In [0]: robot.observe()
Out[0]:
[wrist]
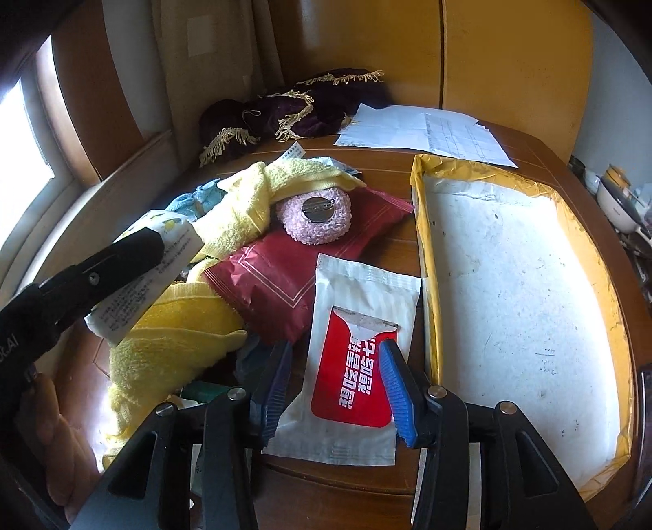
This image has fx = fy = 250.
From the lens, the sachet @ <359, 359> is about 12.4 cm away.
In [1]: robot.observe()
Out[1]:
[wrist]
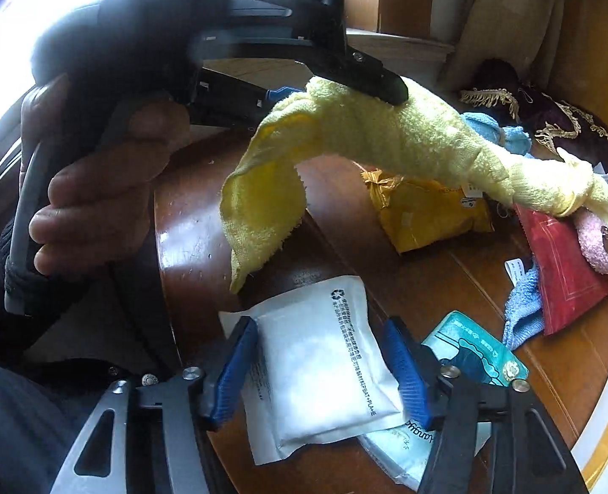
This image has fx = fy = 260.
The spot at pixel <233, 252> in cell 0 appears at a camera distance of 18.5 cm.
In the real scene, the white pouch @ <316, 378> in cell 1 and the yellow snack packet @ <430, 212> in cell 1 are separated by 11.3 cm, point to point.
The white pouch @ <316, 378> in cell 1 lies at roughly 9.7 cm from the camera.
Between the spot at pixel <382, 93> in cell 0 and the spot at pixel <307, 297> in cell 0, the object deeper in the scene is the spot at pixel <382, 93> in cell 0.
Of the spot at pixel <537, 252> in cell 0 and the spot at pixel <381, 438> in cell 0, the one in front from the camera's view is the spot at pixel <381, 438> in cell 0.
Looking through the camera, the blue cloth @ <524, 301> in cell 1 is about 10.9 cm away.
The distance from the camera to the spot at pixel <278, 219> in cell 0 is 18.8 cm.
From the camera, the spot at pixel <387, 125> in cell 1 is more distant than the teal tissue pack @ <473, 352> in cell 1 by 2.1 cm.
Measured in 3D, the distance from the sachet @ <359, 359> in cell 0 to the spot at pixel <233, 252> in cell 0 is 12.6 cm.
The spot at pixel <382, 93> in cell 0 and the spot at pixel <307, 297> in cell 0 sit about 54.6 cm from each other.
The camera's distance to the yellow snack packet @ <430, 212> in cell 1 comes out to 14.2 cm.
